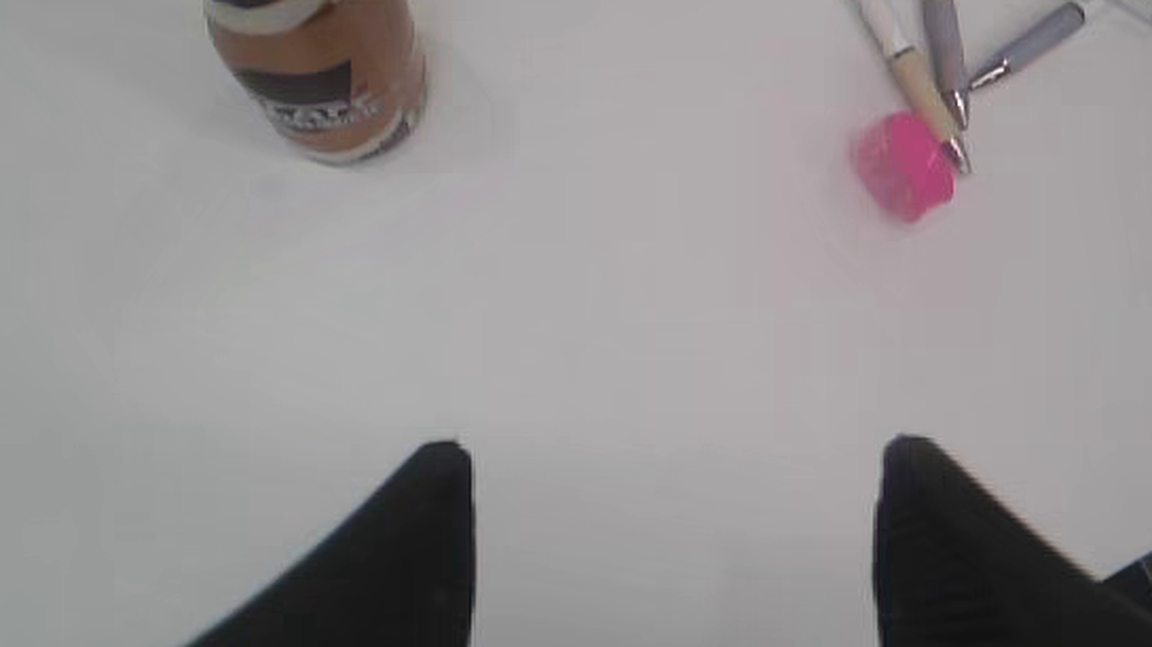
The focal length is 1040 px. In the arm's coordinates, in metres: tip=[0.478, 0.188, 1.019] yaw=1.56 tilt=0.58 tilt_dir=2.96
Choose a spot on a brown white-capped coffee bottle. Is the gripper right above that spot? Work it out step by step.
Brown white-capped coffee bottle: at (305, 1)
Where the gripper would land: (588, 470)
Error right in the picture ≈ -0.080 m
Error up in the picture ≈ 0.121 m
Picture right, in the arm's axes = (cos(yaw), sin(yaw)) = (cos(1.56), sin(1.56)) = (0.011, 1.000)
Picture up, in the arm's axes = (-sin(yaw), cos(yaw)) = (-1.000, 0.011)
Move = error right * picture right + error up * picture up = -0.080 * (0.011, 1.000) + 0.121 * (-1.000, 0.011) = (-0.122, -0.079) m
New position = tip + move = (0.478, 0.188) + (-0.122, -0.079) = (0.356, 0.109) m
Distance to move = sqrt((-0.122)^2 + (-0.079)^2) = 0.145 m
Lined up (within 0.02 m)? 0.145 >= 0.02, so no
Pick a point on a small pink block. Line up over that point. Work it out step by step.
Small pink block: at (901, 163)
Where the gripper would land: (588, 470)
Error right in the picture ≈ 0.107 m
Error up in the picture ≈ 0.108 m
Picture right, in the arm's axes = (cos(yaw), sin(yaw)) = (cos(1.56), sin(1.56)) = (0.011, 1.000)
Picture up, in the arm's axes = (-sin(yaw), cos(yaw)) = (-1.000, 0.011)
Move = error right * picture right + error up * picture up = 0.107 * (0.011, 1.000) + 0.108 * (-1.000, 0.011) = (-0.107, 0.108) m
New position = tip + move = (0.478, 0.188) + (-0.107, 0.108) = (0.371, 0.296) m
Distance to move = sqrt((-0.107)^2 + 0.108^2) = 0.152 m
Lined up before the move (within 0.02 m)? 0.152 >= 0.02, so no
